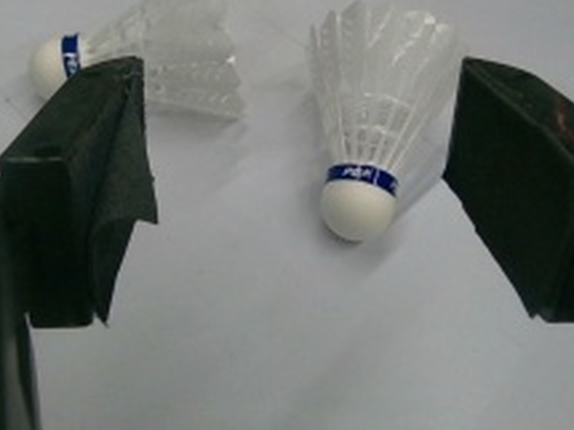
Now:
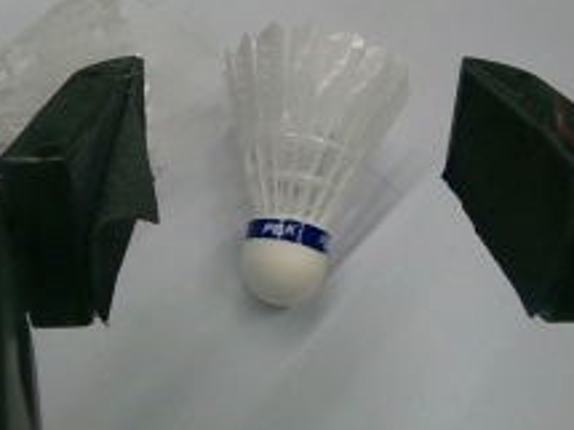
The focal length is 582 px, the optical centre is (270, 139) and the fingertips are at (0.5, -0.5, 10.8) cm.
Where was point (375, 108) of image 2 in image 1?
[441, 76]
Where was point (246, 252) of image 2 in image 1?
[326, 193]
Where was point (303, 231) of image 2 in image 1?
[378, 174]
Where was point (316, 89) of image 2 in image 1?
[392, 57]
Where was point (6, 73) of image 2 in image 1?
[120, 37]
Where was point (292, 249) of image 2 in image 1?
[368, 190]
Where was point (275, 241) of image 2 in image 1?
[354, 182]
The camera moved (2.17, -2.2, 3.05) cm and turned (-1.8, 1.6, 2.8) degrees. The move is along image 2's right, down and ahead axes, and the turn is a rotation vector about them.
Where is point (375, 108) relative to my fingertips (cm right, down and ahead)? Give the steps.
Match in image 1: (441, 76)
Lens distortion: small
Without the rotation = (441, 76) rotated by (1.8, -1.6, -2.8) degrees = (420, 50)
Shift in y = 50 − 108 = -58 px
Pixels from centre = 50 − 139 = -89 px
Depth = (focal length × move down − pixels from centre × move ahead) ÷ shift = (582 × (-2.2) − (-89) × 3.05) ÷ (-58) = (-1280.4 − (-271.45)) ÷ (-58) = -1008.95 ÷ (-58) = 17.4 cm
Right of the camera = (x − centre x) × depth ÷ focal length = (375 − 270) × 17.4 ÷ 582 = 3.1 cm
Down from the camera = (y − centre y) × depth ÷ focal length = (108 − 139) × 17.4 ÷ 582 = -0.9 cm
Offset = (right, down, depth) − fingertips = (3.1, -0.9, 17.4) − (0.5, -0.5, 10.8) = (2.6, -0.4, 6.6) cm
Between the fingers? no
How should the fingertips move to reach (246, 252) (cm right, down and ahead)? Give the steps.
Match in image 1: (326, 193)
Lens distortion: small
Without the rotation = (326, 193) rotated by (1.8, -1.6, -2.8) degrees = (312, 172)
Shift in y = 172 − 252 = -80 px
Pixels from centre = 172 − 139 = 33 px
Depth = (focal length × move down − pixels from centre × move ahead) ÷ shift = (582 × (-2.2) − 33 × 3.05) ÷ (-80) = (-1280.4 − 100.65) ÷ (-80) = -1381.05 ÷ (-80) = 17.3 cm
Right of the camera = (x − centre x) × depth ÷ focal length = (246 − 270) × 17.3 ÷ 582 = -0.7 cm
Down from the camera = (y − centre y) × depth ÷ focal length = (252 − 139) × 17.3 ÷ 582 = 3.4 cm
Offset = (right, down, depth) − fingertips = (-0.7, 3.4, 17.3) − (0.5, -0.5, 10.8) = (-1.2, 3.9, 6.5) cm
Between the fingers? no
